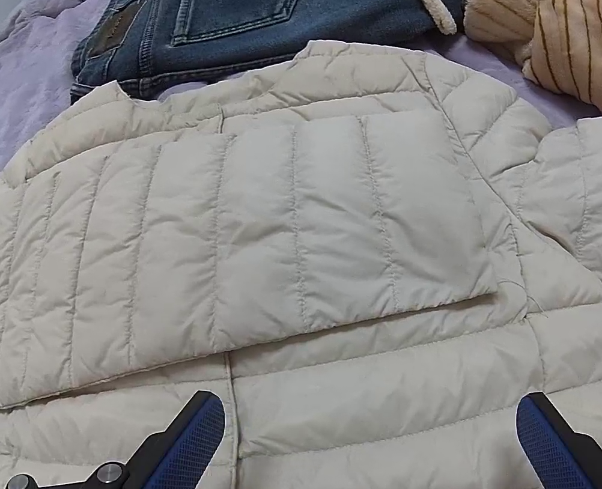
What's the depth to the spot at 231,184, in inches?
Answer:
The depth is 7.3in.
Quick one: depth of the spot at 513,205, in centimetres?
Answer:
Roughly 17.8cm.
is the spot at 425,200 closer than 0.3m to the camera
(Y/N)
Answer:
Y.
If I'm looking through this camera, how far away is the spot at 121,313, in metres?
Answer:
It's about 0.162m away.
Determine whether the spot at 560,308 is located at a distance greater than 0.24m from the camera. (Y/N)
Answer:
N.
